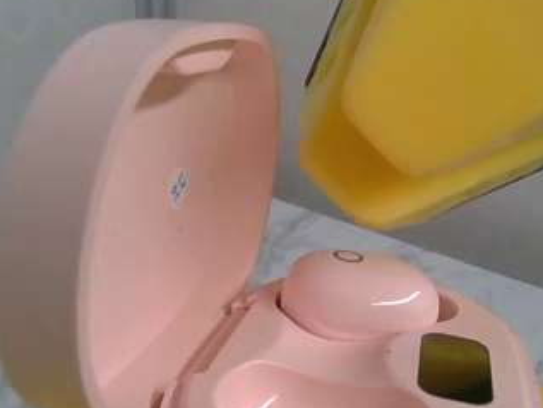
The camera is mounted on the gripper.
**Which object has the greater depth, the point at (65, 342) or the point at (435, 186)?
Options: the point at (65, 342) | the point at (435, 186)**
the point at (435, 186)

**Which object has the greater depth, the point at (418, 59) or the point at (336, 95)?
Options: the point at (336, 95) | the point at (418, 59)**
the point at (336, 95)

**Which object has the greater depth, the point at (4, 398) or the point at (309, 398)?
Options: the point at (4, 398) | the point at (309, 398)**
the point at (4, 398)

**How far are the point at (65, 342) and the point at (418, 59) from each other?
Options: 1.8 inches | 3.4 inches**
1.8 inches

